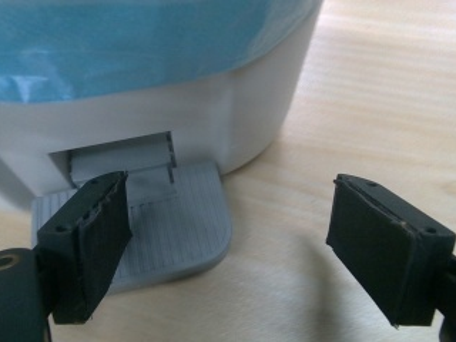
greater camera distance (the point at column 298, row 215, the pedal seen at column 178, row 221): the point at column 298, row 215
farther from camera (the point at column 296, row 320 vs the point at column 445, row 103): the point at column 445, row 103
the point at column 281, row 320 or the point at column 74, row 312 nearer camera: the point at column 74, row 312
distance camera to the point at column 30, row 202: 106mm
the point at column 245, row 249 z-depth: 119mm
range the point at column 298, row 215 to the pedal seen at column 178, row 221: 54mm
